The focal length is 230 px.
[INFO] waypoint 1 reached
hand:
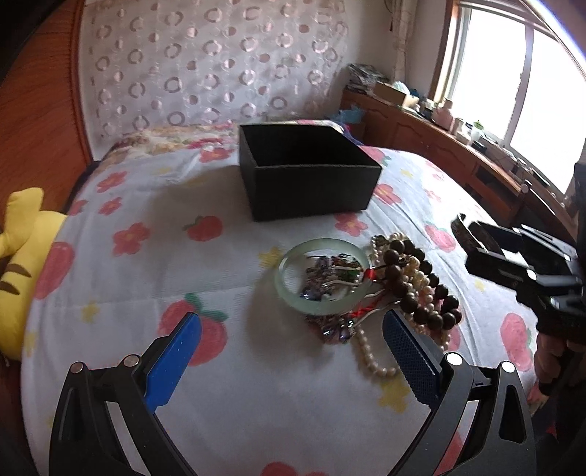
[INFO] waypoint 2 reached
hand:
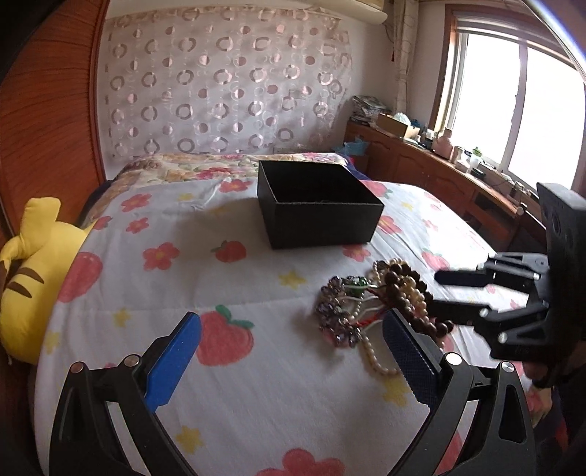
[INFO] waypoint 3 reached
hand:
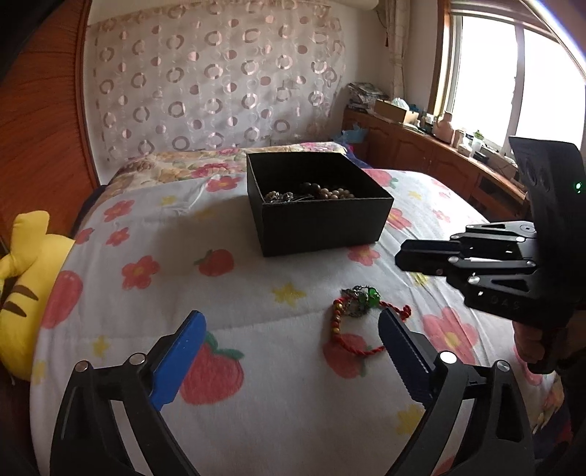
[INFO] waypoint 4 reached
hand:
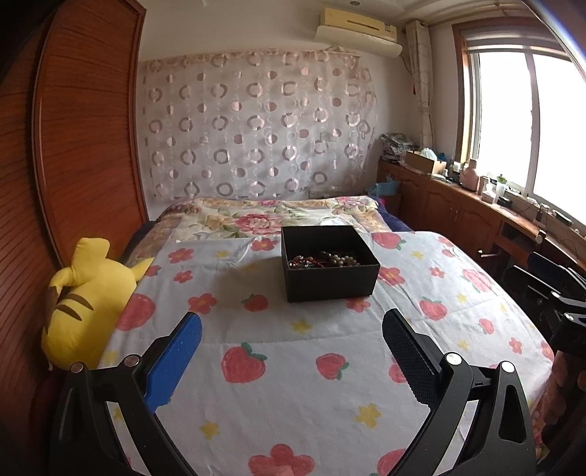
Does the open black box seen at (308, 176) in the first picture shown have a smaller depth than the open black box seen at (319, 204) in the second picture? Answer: Yes.
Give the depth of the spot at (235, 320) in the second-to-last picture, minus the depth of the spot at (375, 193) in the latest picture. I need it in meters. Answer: -1.712 metres.
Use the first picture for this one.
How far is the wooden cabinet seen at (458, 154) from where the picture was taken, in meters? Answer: Approx. 1.010 metres.
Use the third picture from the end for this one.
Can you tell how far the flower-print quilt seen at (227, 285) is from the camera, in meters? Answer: Approx. 0.198 metres.
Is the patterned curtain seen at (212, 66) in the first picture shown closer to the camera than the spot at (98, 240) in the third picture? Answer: No.
